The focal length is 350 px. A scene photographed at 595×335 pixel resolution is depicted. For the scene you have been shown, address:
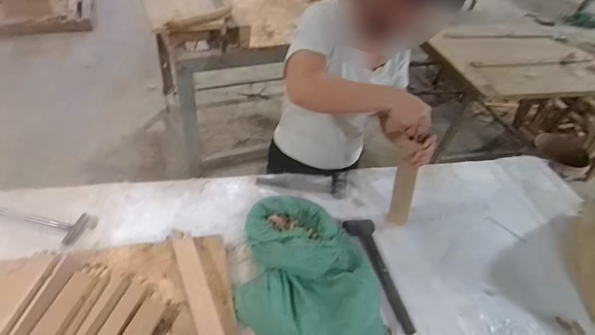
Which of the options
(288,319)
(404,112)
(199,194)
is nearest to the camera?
(288,319)

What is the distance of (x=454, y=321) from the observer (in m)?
0.898

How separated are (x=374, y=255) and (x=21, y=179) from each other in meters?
2.056

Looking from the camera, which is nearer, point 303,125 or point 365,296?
point 365,296

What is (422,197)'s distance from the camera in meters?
1.247

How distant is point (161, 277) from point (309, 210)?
41.4cm

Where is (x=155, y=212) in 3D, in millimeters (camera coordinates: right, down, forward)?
(-412, 131, 961)

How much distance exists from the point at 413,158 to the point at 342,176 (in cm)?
31.7

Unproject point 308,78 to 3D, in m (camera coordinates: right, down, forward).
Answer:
(0.020, -0.195, 0.795)

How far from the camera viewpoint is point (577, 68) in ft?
7.512

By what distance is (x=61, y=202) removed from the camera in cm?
93.7

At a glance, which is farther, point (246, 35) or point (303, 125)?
point (246, 35)

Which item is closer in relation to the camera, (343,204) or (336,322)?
(336,322)

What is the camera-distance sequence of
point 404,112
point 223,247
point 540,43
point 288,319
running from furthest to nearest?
point 540,43 > point 223,247 > point 404,112 > point 288,319

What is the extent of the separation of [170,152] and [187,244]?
1.611m

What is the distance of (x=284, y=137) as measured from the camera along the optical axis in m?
1.157

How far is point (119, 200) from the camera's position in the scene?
0.966m

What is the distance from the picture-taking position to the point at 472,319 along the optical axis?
90.1cm

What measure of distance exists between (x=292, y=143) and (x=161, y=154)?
1428mm

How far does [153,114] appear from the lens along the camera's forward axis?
2.469 meters

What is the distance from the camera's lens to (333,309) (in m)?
0.791

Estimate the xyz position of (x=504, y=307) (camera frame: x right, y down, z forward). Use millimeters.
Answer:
(528, 362, 931)

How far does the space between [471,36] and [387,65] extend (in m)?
1.781
